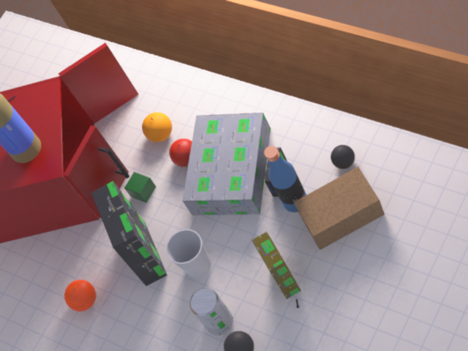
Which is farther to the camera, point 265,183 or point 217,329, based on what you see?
point 265,183

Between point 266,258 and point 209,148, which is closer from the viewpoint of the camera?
point 266,258

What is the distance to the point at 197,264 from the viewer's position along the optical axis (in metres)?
2.485

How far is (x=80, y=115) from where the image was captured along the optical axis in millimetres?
2808

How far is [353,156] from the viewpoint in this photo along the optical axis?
255.3 cm

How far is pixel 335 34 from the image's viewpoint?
2664mm

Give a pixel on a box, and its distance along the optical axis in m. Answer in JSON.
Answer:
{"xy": [227, 164], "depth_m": 2.591}

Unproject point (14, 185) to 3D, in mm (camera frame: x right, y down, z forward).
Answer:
(-505, 23, 2549)

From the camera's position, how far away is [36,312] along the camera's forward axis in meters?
2.629

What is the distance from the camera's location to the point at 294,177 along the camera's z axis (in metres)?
2.460

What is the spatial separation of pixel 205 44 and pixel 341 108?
41.5cm

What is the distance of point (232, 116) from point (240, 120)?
0.026 m

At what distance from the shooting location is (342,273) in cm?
245.8

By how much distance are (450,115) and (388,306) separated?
1.947 ft

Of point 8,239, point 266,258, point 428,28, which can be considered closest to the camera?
point 266,258

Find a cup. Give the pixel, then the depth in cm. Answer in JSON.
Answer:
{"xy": [187, 251], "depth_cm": 255.7}

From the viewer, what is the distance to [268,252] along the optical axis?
235.4cm

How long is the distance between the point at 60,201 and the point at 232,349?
0.567 meters

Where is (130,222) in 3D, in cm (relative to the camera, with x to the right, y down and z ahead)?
(-22.7, 10.3, 242.6)
